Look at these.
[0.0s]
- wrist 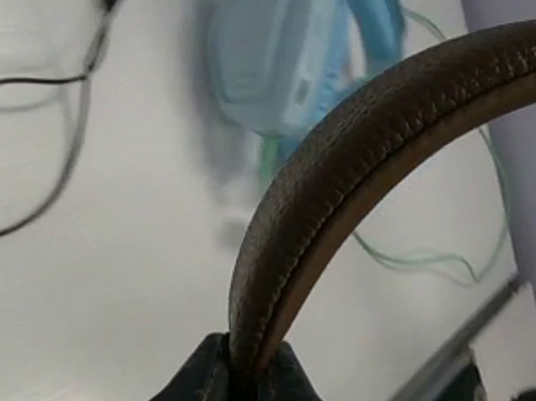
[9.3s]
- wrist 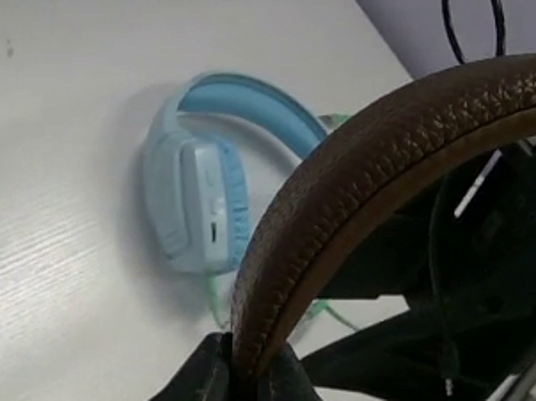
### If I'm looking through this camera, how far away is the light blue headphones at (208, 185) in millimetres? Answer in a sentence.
The camera sees the light blue headphones at (208, 185) at a depth of 512 mm.

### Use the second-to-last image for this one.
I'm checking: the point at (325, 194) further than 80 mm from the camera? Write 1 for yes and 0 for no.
1

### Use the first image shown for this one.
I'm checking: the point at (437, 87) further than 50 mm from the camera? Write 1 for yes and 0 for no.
1

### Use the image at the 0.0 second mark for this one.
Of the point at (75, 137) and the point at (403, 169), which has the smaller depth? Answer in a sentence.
Of the point at (75, 137) and the point at (403, 169), the lower depth value goes to the point at (403, 169).

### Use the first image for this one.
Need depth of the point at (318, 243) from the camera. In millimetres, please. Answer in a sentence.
Relative to the camera, the point at (318, 243) sits at a depth of 119 mm.

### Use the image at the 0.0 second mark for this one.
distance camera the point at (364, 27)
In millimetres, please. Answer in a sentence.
Relative to the camera, the point at (364, 27) sits at a depth of 593 mm.

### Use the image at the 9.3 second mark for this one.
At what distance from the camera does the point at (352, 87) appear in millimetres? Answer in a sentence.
Measured from the camera, the point at (352, 87) is 806 mm away.

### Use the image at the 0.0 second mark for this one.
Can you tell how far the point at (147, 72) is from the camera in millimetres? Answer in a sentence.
The photo places the point at (147, 72) at a depth of 445 mm.

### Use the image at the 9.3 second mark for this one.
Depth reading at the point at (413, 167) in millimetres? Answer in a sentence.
The camera sees the point at (413, 167) at a depth of 118 mm.

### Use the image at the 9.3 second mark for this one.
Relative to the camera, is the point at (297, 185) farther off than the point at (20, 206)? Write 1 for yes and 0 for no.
0

